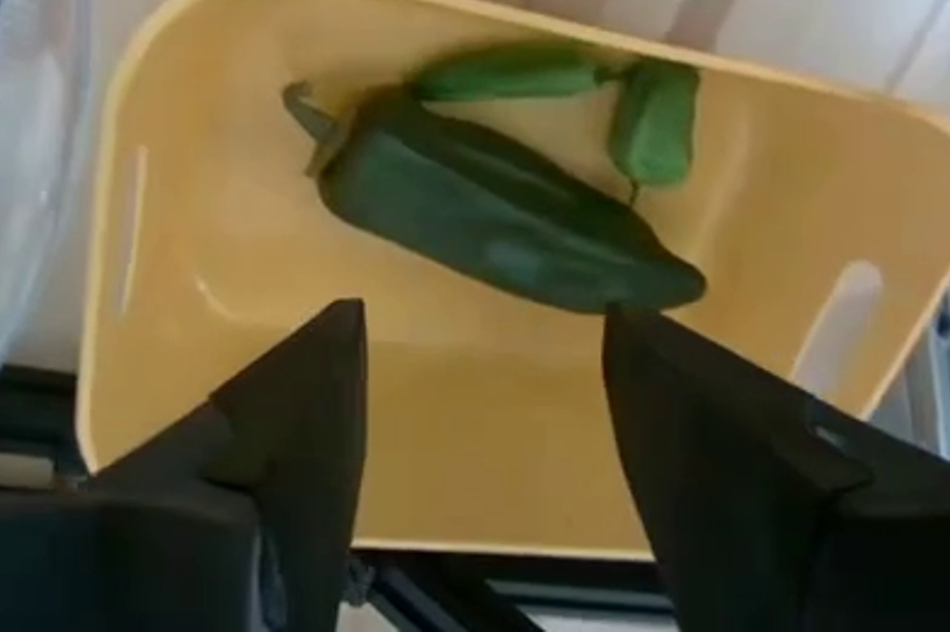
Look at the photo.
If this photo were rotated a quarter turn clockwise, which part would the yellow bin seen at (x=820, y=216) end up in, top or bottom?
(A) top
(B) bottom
(B)
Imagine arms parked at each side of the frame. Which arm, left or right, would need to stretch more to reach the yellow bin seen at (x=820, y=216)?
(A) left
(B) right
(A)
